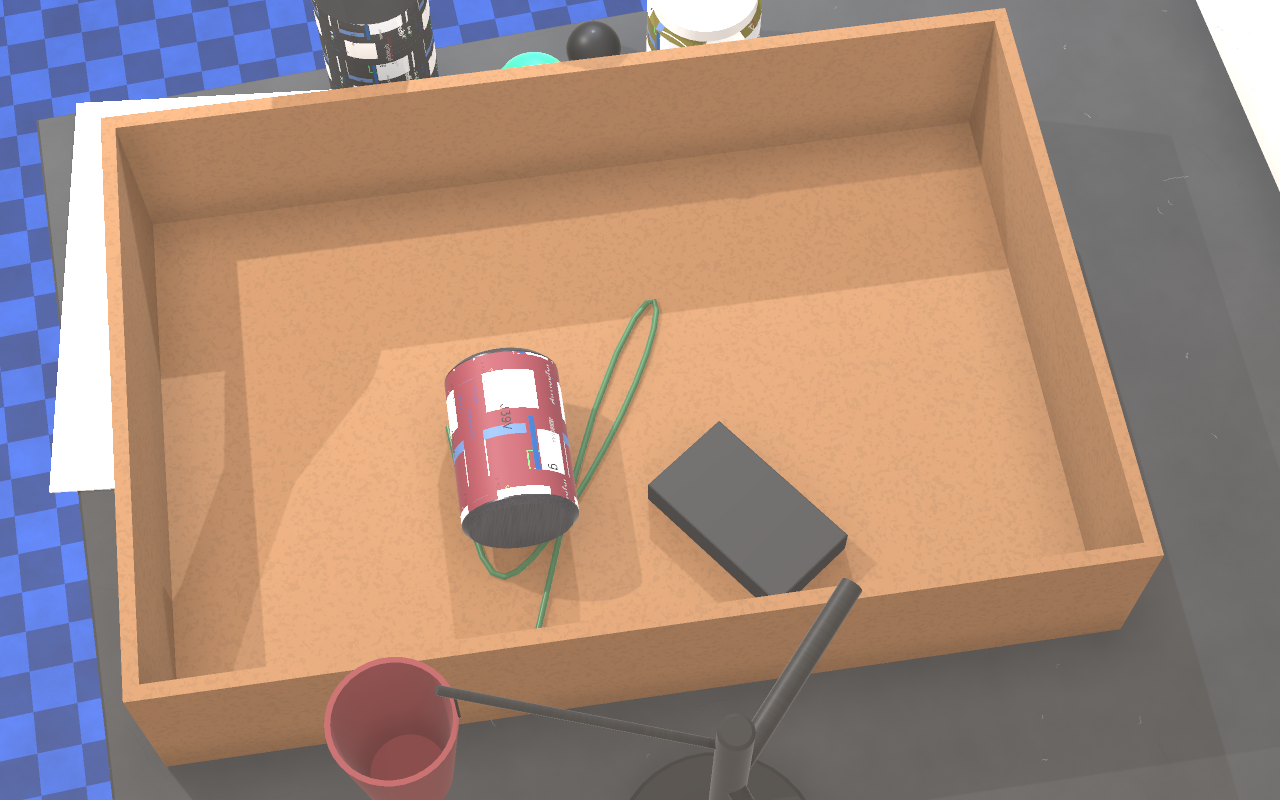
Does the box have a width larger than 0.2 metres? No.
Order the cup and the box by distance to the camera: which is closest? The cup.
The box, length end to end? 0.12 metres.
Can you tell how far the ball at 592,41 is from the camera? 1.46 metres.
